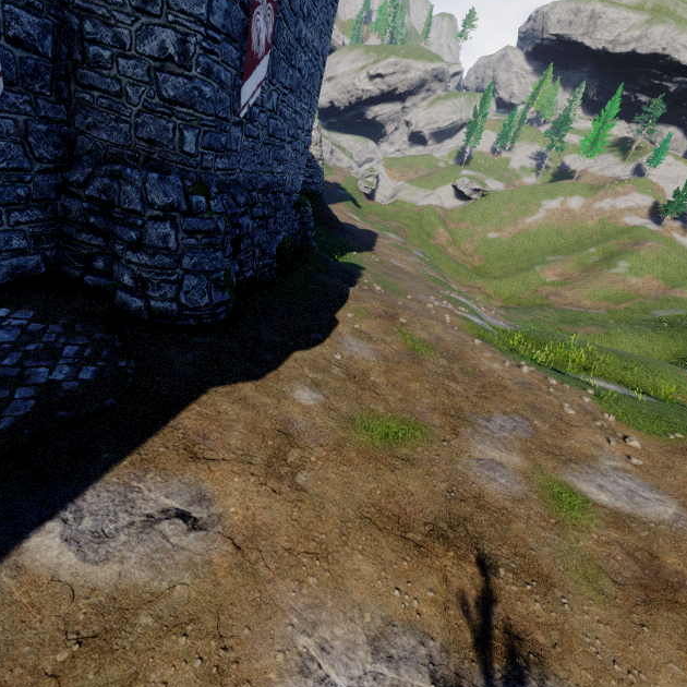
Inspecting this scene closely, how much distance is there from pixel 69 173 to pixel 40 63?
6.10 ft

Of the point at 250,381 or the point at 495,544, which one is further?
the point at 250,381

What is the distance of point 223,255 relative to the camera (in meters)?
7.99

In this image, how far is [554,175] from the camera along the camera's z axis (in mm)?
79304

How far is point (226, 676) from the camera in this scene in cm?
291

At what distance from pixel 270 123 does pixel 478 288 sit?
46.3 metres

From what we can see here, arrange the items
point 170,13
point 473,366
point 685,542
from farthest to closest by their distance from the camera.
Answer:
point 473,366, point 170,13, point 685,542

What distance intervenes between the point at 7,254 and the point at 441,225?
64.0m

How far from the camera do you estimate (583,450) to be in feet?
24.8

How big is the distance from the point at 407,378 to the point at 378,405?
1.51 meters

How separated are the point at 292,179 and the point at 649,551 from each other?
601 inches

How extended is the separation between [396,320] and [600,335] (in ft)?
109

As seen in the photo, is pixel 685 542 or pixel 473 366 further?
pixel 473 366

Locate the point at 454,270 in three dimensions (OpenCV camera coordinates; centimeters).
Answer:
(1684, -1105, 5292)

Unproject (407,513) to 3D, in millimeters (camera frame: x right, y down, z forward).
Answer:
(910, 2414, 4976)

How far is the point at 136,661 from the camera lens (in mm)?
2848

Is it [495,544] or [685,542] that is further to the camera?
[685,542]

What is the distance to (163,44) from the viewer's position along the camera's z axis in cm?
651

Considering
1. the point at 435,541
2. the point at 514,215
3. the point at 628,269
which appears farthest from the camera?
the point at 514,215

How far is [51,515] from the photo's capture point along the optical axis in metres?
3.63

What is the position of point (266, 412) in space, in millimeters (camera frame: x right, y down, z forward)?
(-1288, 1158, 5864)

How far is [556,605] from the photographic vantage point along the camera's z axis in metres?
4.37

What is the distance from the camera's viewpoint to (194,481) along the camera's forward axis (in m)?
4.38
